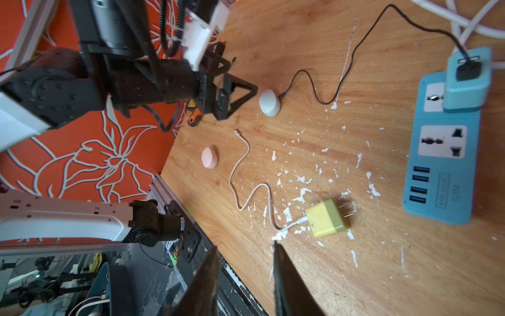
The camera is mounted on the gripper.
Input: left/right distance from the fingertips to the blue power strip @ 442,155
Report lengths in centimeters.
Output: The lateral shift required before the jaws line up with the blue power strip @ 442,155 is 21 cm to the right.
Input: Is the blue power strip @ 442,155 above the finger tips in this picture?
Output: Yes.
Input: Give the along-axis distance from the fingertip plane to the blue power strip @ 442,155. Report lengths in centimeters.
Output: To be level with the blue power strip @ 442,155, the gripper must still advance 11 cm.
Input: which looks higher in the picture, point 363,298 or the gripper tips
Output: In the picture, the gripper tips appear higher than point 363,298.
